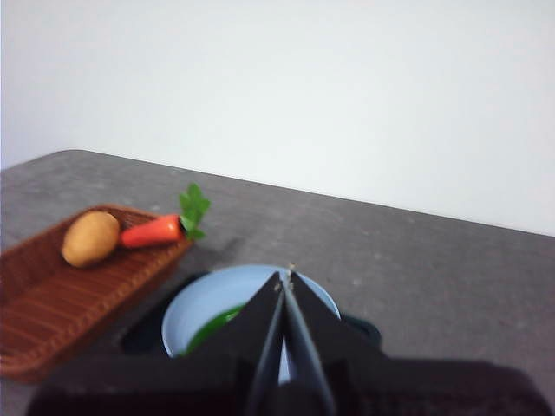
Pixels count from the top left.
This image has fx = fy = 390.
how far is the surface at (x=527, y=107) from the surface at (x=525, y=280) in real life
Reply in plain English.
=> I'd say 267 millimeters.
What's the camera depth reading for the surface at (x=156, y=297)? Reply in plain English.
=> Approximately 513 millimeters.
For the log: distance between the surface at (x=281, y=75) and the surface at (x=480, y=16)? Reply in plain English.
=> Around 336 millimeters.
Tell me the distance from the camera to the surface at (x=525, y=280). Reply in plain English.
=> 570 millimeters.
